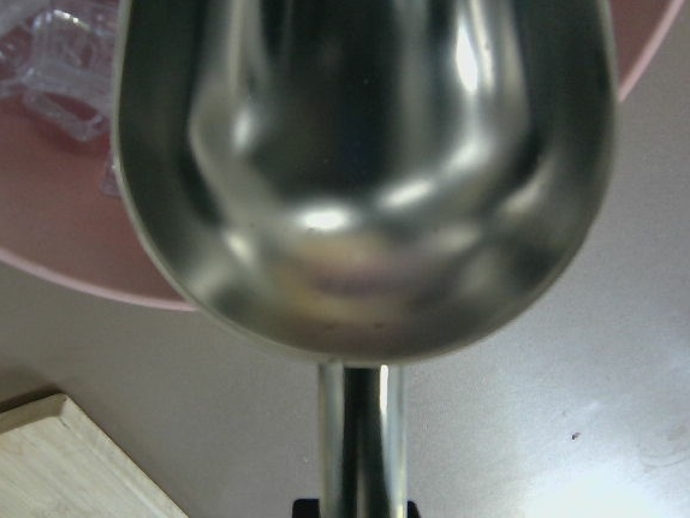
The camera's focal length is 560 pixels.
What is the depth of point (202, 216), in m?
0.118
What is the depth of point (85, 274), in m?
0.148
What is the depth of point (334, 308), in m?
0.117
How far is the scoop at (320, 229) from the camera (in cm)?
12.4
